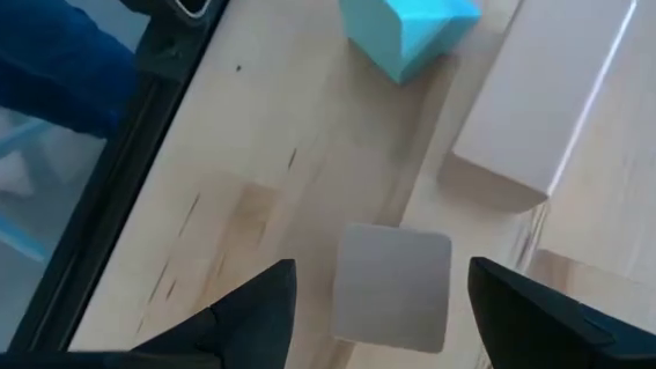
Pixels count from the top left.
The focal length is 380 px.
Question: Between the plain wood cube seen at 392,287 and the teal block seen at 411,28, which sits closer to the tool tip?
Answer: The plain wood cube

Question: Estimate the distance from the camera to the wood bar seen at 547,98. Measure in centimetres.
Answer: About 10.0 cm

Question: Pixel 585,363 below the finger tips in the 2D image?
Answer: Yes

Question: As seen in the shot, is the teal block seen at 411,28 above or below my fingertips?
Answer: Above

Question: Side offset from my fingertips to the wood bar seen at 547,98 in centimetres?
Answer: 4.2 cm to the right

